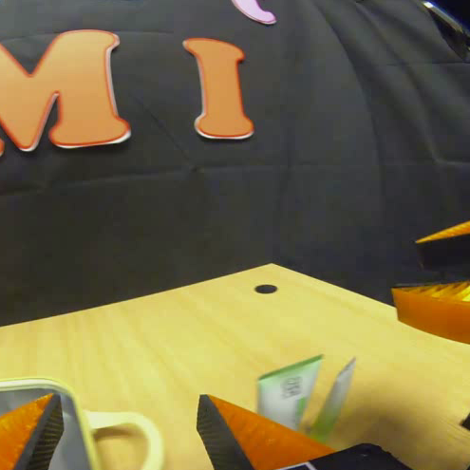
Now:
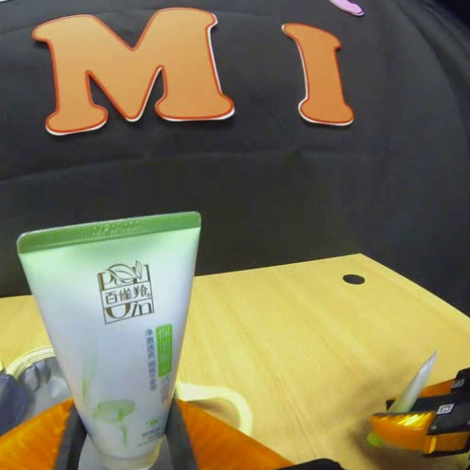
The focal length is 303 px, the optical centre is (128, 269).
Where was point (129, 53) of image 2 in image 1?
[27, 80]
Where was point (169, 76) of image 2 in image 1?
[65, 102]
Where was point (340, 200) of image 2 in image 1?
[244, 214]
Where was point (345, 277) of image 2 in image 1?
[256, 288]
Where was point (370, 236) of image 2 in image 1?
[279, 245]
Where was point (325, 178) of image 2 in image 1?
[226, 193]
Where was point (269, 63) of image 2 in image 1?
[168, 81]
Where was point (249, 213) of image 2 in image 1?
[149, 235]
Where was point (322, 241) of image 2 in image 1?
[229, 256]
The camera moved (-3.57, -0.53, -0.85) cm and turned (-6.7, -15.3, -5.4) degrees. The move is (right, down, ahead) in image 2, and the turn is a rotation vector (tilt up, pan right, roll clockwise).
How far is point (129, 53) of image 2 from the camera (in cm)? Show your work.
Match in image 1: (27, 80)
Lens distortion: too large to triangulate
Estimated depth ≈ 44.4 cm
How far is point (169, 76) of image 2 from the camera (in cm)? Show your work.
Match in image 1: (65, 102)
Lens distortion: too large to triangulate
Estimated depth ≈ 46.5 cm
